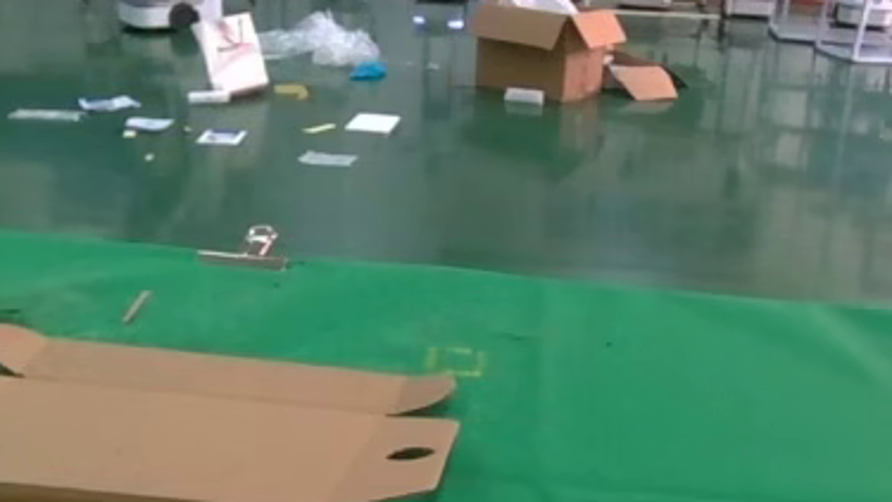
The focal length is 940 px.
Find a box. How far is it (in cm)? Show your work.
Location: (543, 51)
Edges: (479, 48), (604, 59)
Apparent size = √((604 - 479)² + (59 - 48)²) = 125 px
Physical size ≈ 56.3 cm
Distance from the camera = focal length × physical size / apparent size = 940 × 56.3 / 125 = 423.4 cm
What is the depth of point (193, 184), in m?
3.060
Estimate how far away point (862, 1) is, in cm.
501.3
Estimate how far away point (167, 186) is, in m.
3.023
